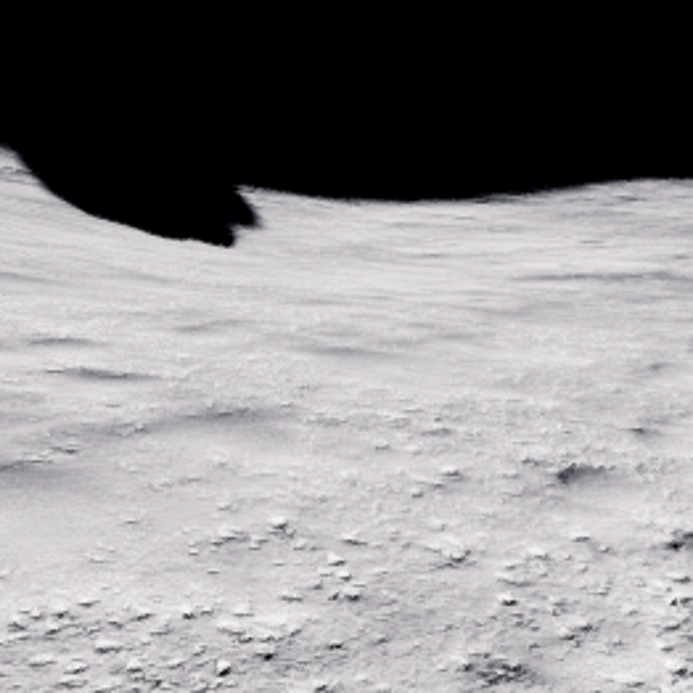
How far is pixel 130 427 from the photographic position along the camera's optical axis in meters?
4.95

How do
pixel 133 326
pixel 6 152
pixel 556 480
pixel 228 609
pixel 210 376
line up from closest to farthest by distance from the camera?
pixel 228 609
pixel 556 480
pixel 210 376
pixel 133 326
pixel 6 152

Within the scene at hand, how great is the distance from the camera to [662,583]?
3.67 metres

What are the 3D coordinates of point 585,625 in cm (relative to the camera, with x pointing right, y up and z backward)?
(97, -113, -324)

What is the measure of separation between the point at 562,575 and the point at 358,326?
18.0 ft

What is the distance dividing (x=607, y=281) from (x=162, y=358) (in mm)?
11209

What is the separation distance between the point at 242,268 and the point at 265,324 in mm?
4893

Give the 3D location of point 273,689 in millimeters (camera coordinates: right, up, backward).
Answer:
(-226, -1105, -2649)

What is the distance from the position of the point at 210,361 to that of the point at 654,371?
448 centimetres

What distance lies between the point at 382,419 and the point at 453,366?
80.8 inches

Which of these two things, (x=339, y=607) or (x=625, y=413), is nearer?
(x=339, y=607)

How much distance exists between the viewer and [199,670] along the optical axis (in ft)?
8.90

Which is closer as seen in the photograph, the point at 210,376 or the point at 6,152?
the point at 210,376

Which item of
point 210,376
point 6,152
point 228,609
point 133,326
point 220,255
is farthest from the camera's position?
point 6,152

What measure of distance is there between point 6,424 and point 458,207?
2206 centimetres

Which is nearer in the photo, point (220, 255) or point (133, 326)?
point (133, 326)

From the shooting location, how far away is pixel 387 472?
4.72 meters

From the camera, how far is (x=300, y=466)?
464cm

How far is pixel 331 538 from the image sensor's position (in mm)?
3795

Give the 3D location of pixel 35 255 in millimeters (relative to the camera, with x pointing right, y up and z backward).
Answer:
(-3810, 1064, -11224)

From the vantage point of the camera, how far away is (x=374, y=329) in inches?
351

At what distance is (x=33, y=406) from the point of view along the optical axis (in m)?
5.11

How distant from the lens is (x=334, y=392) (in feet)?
20.9
